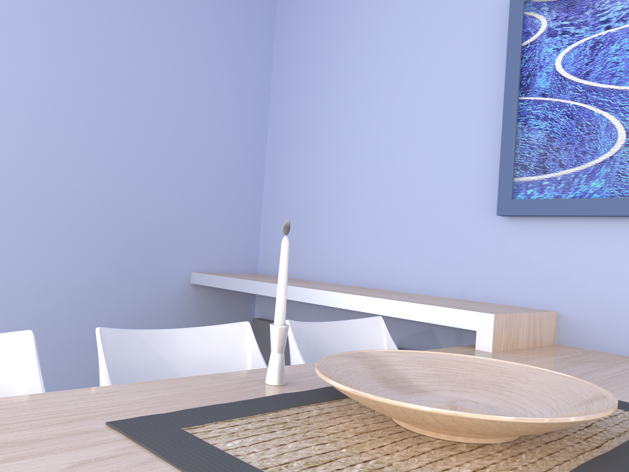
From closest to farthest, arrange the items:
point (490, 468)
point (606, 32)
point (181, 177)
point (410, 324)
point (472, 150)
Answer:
1. point (490, 468)
2. point (606, 32)
3. point (472, 150)
4. point (410, 324)
5. point (181, 177)

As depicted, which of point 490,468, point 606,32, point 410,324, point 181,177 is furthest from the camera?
point 181,177

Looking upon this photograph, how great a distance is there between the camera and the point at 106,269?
112 inches

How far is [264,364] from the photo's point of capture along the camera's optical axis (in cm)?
155

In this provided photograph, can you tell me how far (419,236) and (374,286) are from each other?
0.35 metres

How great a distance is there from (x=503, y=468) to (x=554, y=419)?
0.10m

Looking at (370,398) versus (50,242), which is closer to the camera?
(370,398)

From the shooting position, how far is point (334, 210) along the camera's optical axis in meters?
3.05

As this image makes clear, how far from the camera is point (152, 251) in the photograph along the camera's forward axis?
301cm

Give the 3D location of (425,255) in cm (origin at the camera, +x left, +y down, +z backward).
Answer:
(-50, 9, -260)

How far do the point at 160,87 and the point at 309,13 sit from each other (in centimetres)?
97

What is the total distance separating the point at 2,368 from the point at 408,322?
1.82 metres

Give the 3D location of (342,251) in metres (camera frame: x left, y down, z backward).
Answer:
(-0.14, 0.08, -2.98)

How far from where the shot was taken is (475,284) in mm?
2416

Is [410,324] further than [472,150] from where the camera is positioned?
Yes

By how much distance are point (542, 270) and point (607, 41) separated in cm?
85

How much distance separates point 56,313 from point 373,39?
2037mm

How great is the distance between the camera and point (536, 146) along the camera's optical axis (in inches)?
86.2

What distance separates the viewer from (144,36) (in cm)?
294

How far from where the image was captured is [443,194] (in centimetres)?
256

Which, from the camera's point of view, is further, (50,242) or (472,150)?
(50,242)

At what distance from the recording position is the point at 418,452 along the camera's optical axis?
0.84 meters

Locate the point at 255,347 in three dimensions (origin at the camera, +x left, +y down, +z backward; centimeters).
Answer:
(16, 31, -158)
